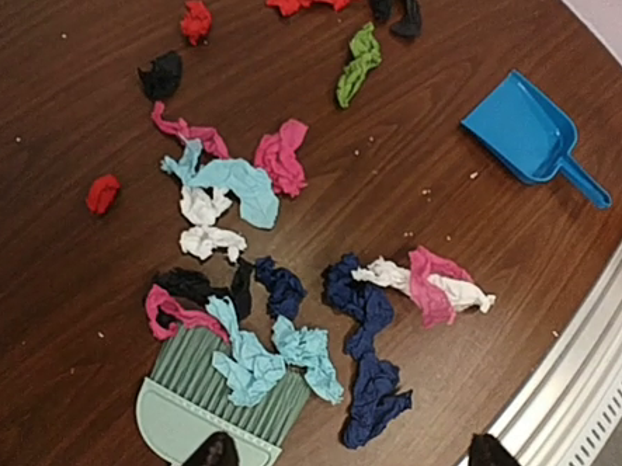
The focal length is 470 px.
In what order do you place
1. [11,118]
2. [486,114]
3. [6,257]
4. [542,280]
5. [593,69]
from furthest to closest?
[593,69]
[486,114]
[542,280]
[11,118]
[6,257]

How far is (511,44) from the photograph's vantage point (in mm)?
526

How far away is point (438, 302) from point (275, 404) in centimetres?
15.5

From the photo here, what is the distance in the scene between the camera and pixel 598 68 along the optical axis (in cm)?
55.2

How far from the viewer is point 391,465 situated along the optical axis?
36.8 centimetres

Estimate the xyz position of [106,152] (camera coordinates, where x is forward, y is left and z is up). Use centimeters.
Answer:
(39.9, 18.7, 7.1)

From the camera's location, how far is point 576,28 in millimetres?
568

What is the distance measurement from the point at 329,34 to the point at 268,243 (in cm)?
23.9

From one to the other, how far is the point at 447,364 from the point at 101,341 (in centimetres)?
29.7

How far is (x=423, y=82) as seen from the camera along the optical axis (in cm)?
48.1

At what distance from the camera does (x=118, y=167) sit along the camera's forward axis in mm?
397

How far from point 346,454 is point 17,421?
277 mm

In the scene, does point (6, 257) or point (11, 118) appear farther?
point (11, 118)

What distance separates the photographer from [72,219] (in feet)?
1.237

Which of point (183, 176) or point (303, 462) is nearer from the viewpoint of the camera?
point (303, 462)

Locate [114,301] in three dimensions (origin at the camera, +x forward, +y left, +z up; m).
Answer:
(0.367, 0.163, -0.057)

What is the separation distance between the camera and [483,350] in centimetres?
41.1

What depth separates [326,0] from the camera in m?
0.477

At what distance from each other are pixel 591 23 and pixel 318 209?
569 mm

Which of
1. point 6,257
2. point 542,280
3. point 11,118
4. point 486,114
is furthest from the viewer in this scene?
point 486,114

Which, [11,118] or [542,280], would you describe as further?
[542,280]

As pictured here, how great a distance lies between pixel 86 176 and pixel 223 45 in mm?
189

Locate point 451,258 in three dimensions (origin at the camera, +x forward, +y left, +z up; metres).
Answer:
(0.430, -0.131, -0.025)
